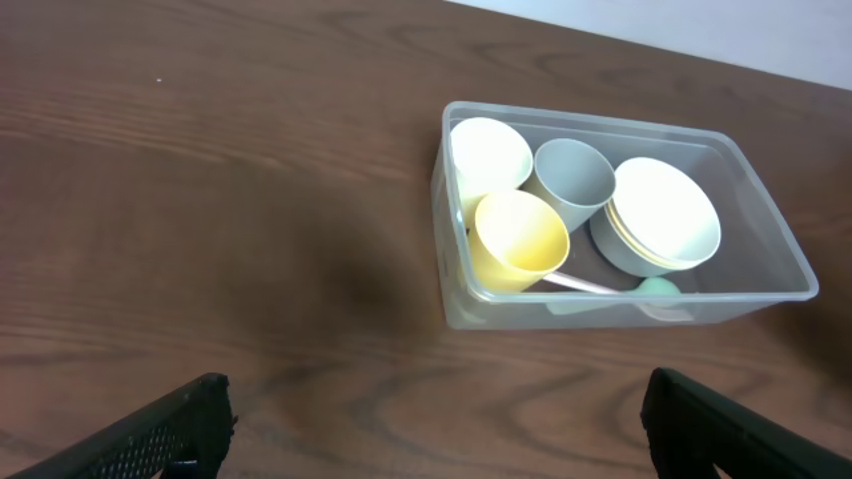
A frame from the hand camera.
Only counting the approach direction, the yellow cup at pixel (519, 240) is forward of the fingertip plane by 10.2 inches.
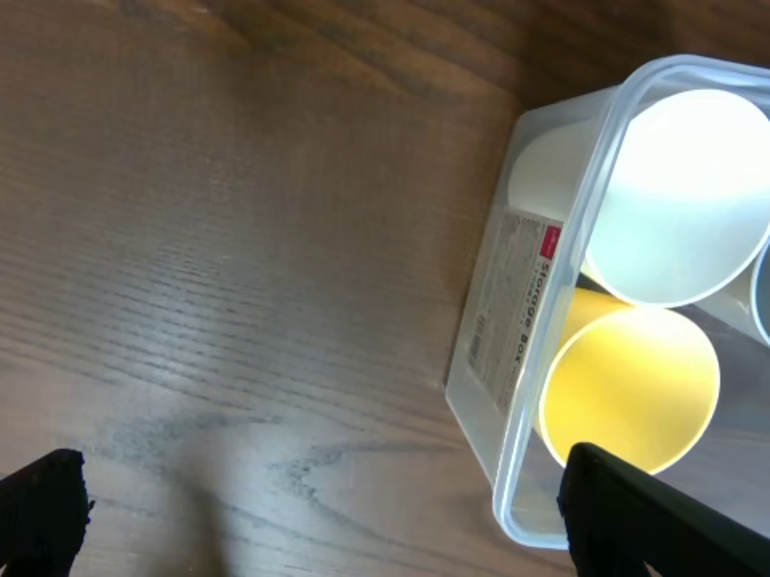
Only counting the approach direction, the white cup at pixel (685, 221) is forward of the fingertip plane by 4.6 inches.
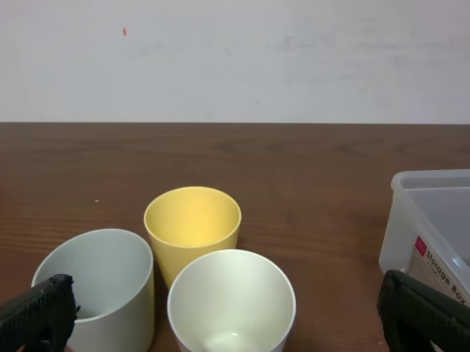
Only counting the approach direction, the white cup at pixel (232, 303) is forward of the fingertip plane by 3.9 inches.
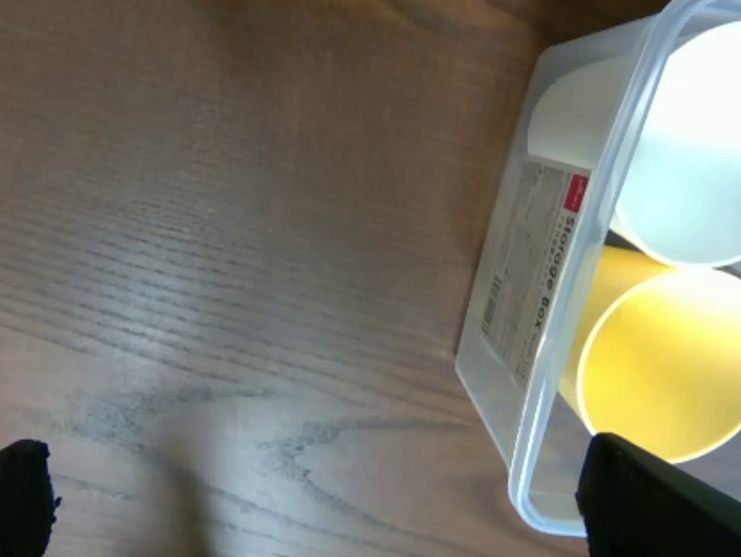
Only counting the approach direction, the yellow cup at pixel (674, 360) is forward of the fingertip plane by 4.8 inches.
